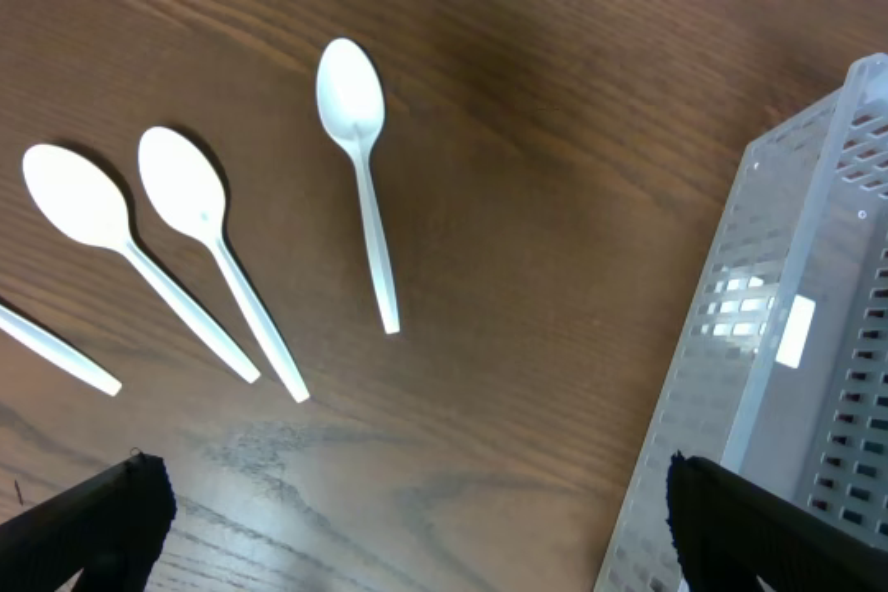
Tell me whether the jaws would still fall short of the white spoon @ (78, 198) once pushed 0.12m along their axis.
Yes
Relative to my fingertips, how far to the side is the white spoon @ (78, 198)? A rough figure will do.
Left: 0.18m
